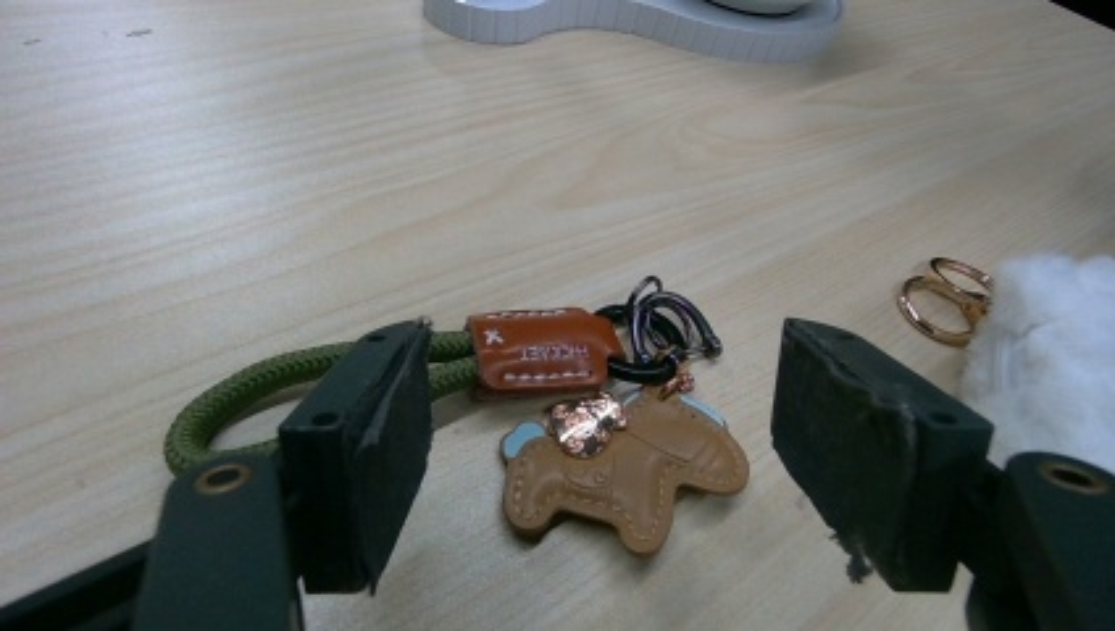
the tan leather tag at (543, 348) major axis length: 3.7 centimetres
